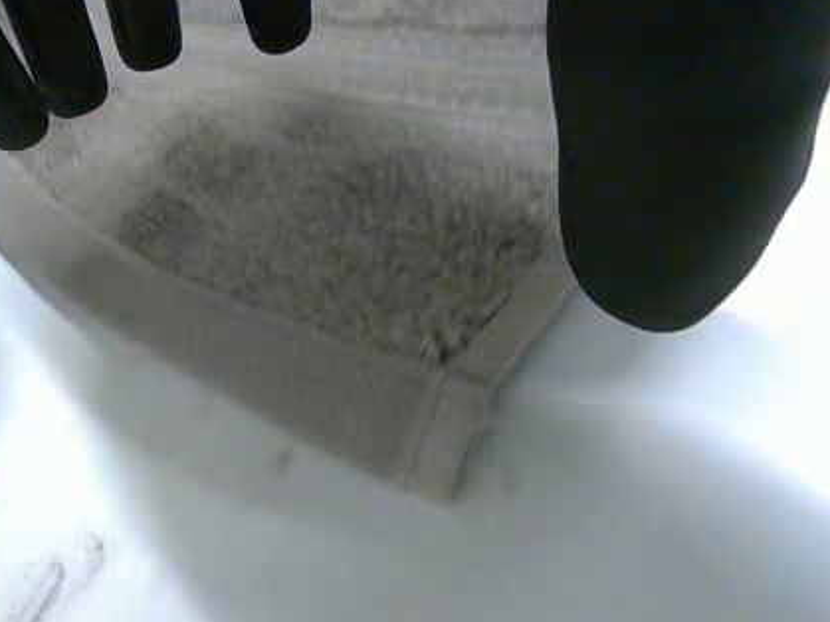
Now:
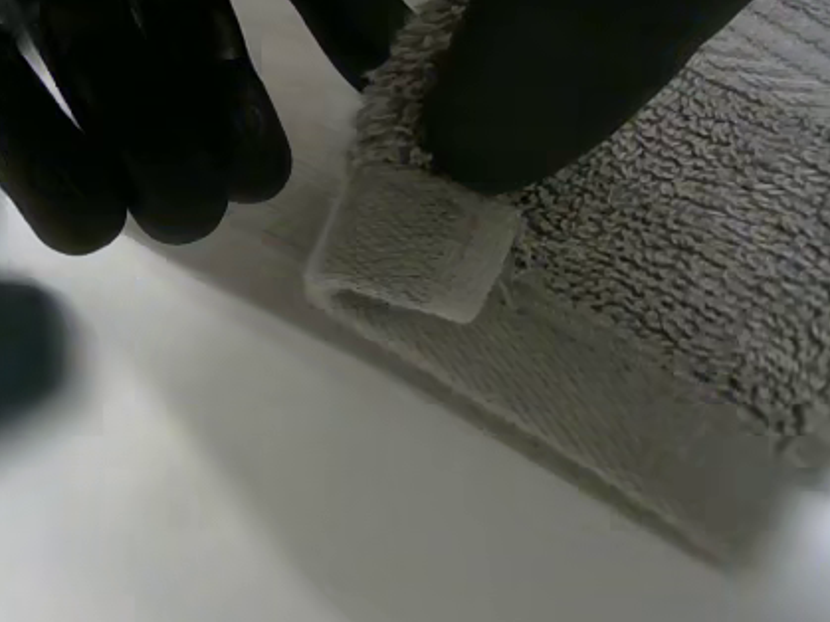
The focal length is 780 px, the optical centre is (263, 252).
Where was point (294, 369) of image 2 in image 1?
[237, 461]
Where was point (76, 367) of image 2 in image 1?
out of view
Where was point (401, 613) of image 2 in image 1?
out of view
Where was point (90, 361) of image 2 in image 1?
out of view
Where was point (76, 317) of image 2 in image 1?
out of view
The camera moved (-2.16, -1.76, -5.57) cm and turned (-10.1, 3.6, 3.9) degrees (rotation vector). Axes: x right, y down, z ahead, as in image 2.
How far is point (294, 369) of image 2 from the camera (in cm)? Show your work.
Match in image 1: (237, 461)
Lens distortion: small
Corrected for the turn = (237, 461) rotated by (10.1, -3.6, -3.9) degrees = (199, 322)
Parallax in x = 199 - 294 = -95 px
Pixels from centre = 199 - 263 = -64 px
Depth = (focal length · move right - pixels from centre · move ahead) / parallax = (780 · (-2.16) - (-64) · (-5.57)) / (-95) = (-1684.8 - 356.48) / (-95) = -2041.28 / (-95) = 21.5 cm
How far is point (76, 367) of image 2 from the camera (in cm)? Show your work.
Match in image 1: out of view, so can't triangulate
Depth by eye ≈ 23.6 cm
